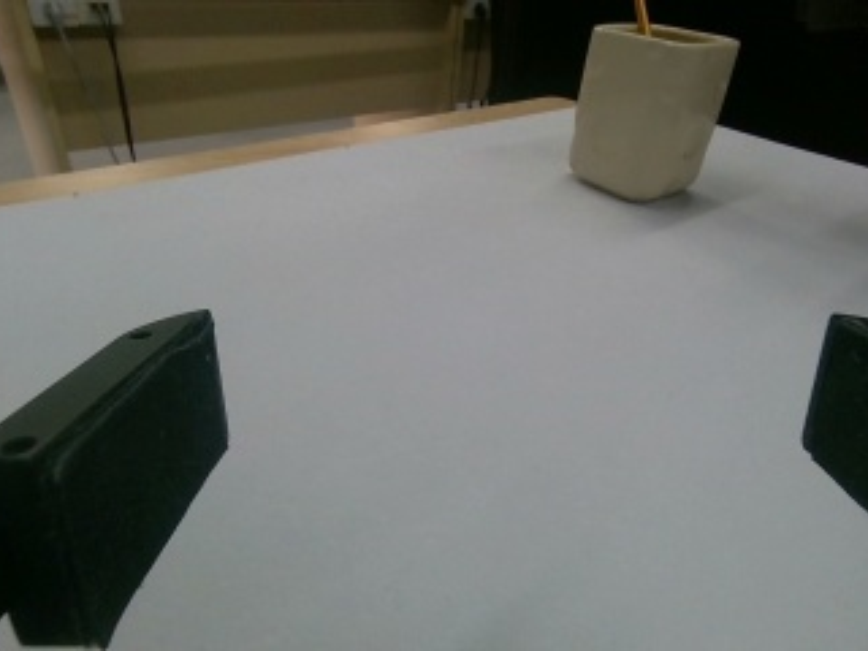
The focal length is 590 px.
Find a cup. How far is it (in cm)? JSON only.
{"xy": [655, 85], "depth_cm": 38.2}
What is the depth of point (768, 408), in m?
0.251
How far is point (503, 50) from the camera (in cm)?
161.8
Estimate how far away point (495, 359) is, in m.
0.264
